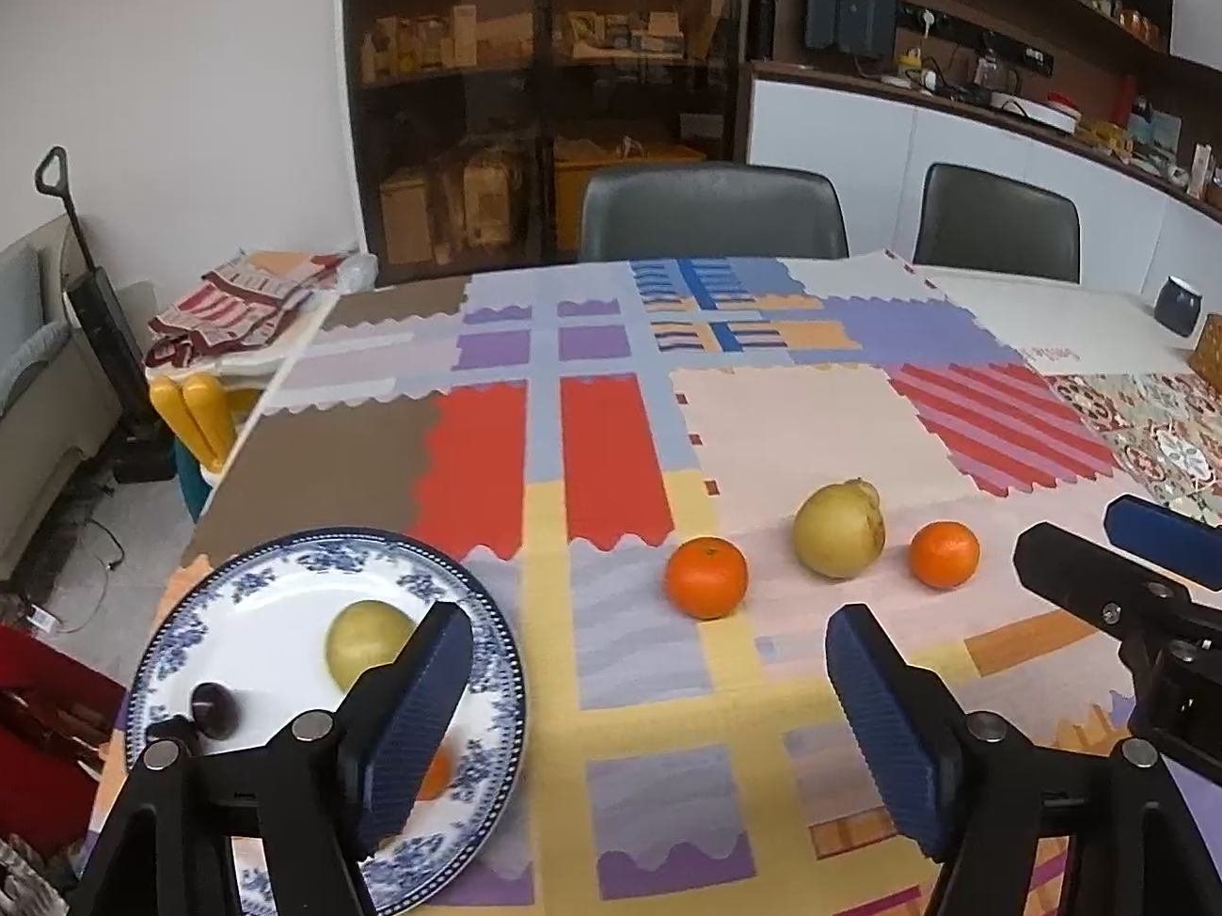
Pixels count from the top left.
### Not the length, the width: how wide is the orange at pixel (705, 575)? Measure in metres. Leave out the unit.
0.039

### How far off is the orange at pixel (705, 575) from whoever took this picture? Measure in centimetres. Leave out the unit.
26.6

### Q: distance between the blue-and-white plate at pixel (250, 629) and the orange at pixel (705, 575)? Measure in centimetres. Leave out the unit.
24.4

